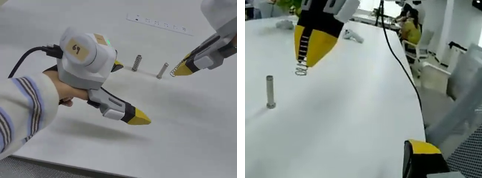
Would the bare pin at x=270, y=92 be more than 90 mm from the camera in this shot?
Answer: Yes.
In this image, which is closer: point x=268, y=8 or point x=357, y=68? Answer in a sentence.
Answer: Checking point x=268, y=8 against point x=357, y=68, the one with less depth is point x=357, y=68.
Is point x=385, y=52 nearer to the point the photo was taken from than point x=438, y=18?
Answer: Yes.
Which is farther away in this picture, point x=417, y=145 or point x=271, y=64? Answer in a sentence.
Answer: Of the pair point x=417, y=145 and point x=271, y=64, the one farther out is point x=271, y=64.
Need depth of point x=401, y=93 from the camera. Answer in millimeters. Answer in a sentence.
Answer: Looking through the camera, point x=401, y=93 is about 388 mm away.
Tell me how far it is between point x=438, y=18 and the bare pin at x=270, y=92. Answer in millimeters. Tell me briefly.
Answer: Straight-line distance, point x=438, y=18 to the bare pin at x=270, y=92: 5151 mm.
